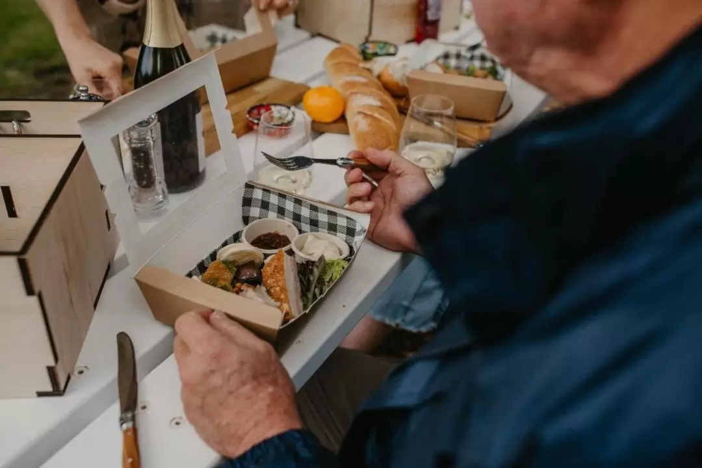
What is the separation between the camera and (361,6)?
1.55 meters

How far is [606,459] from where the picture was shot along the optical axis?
1.11ft

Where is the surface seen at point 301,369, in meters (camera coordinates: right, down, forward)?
(-0.06, 0.16, 0.69)

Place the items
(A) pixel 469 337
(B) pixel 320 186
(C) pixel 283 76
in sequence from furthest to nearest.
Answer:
(C) pixel 283 76 → (B) pixel 320 186 → (A) pixel 469 337

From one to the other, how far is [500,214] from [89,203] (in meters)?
0.51

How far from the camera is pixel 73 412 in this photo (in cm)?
62

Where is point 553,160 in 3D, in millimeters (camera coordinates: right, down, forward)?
(147, -53, 416)

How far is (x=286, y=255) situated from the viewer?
739mm

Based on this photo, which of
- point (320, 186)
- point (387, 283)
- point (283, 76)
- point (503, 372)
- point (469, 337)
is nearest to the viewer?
point (503, 372)

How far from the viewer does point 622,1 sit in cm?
41

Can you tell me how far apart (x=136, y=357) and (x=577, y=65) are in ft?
1.87

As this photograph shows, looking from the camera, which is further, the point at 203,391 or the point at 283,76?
the point at 283,76

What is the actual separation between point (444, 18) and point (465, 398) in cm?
147

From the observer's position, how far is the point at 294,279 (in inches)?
28.8

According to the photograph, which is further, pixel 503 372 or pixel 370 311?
pixel 370 311

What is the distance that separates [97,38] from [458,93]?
919mm

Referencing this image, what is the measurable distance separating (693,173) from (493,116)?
3.02 feet

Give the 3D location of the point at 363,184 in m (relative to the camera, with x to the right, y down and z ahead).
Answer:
(0.02, -0.08, 0.91)

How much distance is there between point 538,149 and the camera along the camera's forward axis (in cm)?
42

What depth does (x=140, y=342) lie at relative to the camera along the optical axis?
2.30ft

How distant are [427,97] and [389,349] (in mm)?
791

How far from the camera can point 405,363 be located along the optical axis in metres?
0.60

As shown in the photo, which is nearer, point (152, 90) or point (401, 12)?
point (152, 90)
